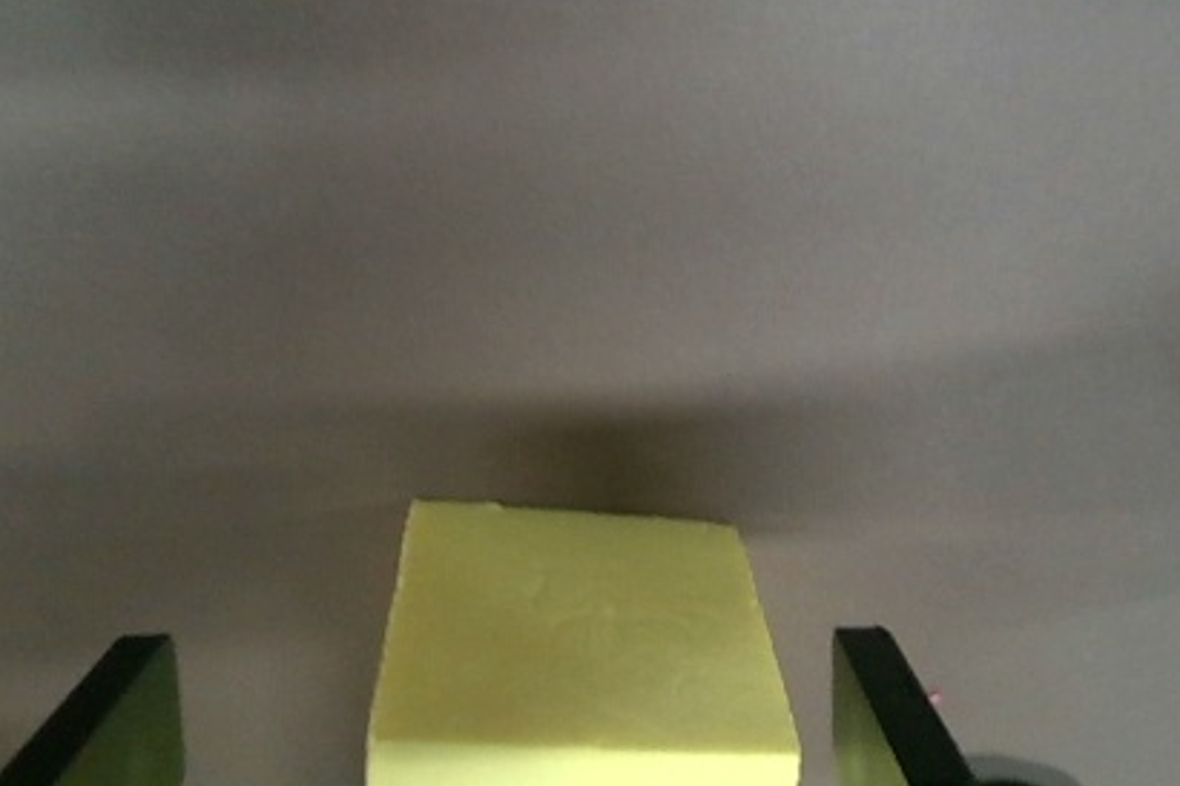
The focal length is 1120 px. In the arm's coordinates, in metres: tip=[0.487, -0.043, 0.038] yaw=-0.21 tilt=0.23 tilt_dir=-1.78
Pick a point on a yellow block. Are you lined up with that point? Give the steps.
Yellow block: pixel (584, 738)
Going straight down, the gripper lands at: (518, 479)
Error right in the image: about 0.011 m
Error up in the image: about -0.009 m
Image right, in the arm's axes = (cos(yaw), sin(yaw)) = (cos(-0.21), sin(-0.21)) = (0.978, -0.208)
Image up, in the arm's axes = (-sin(yaw), cos(yaw)) = (0.208, 0.978)
Move = error right * image right + error up * image up = 0.011 * (0.978, -0.208) + (-0.009) * (0.208, 0.978) = (0.009, -0.011) m
New position = tip + move = (0.487, -0.043) + (0.009, -0.011) = (0.496, -0.054) m
Distance to move = sqrt(0.009^2 + (-0.011)^2) = 0.014 m
Lined up (within 0.02 m)? 0.014 < 0.02, so yes
